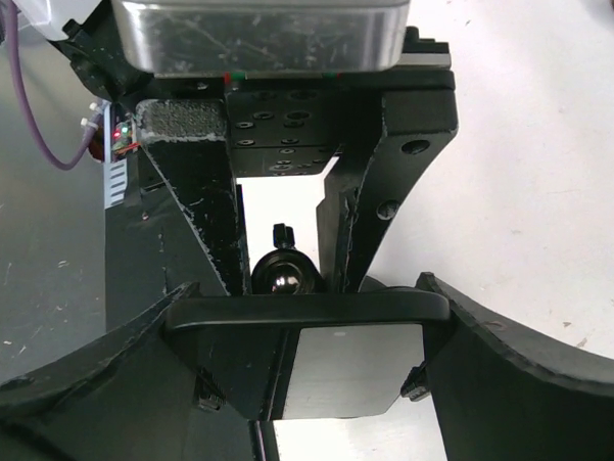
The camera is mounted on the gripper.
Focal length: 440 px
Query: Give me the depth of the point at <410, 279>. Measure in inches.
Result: ~14.2 in
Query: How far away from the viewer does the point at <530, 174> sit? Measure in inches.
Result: ~14.5 in
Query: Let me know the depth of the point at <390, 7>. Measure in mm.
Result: ~65 mm
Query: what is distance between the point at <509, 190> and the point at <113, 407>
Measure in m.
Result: ~0.359 m
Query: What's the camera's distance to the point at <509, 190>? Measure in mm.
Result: ~367 mm
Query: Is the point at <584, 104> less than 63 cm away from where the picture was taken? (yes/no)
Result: yes
